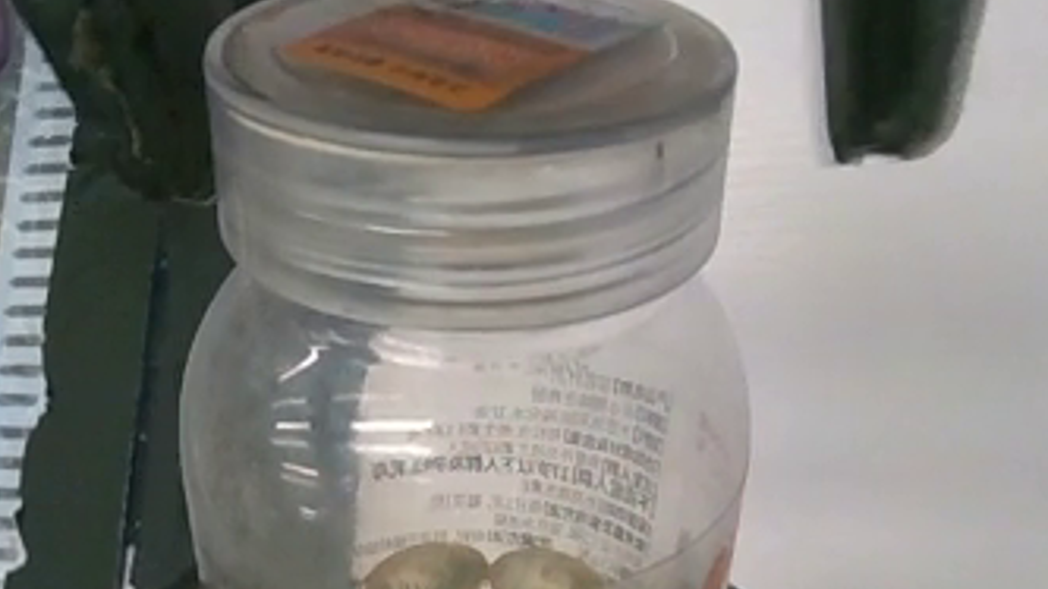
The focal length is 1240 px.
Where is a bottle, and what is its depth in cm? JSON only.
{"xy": [464, 398], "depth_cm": 9.0}
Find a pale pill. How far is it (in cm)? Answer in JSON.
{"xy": [423, 577], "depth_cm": 9.6}
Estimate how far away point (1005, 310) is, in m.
0.364
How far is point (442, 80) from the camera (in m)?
0.085
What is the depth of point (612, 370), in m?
0.092
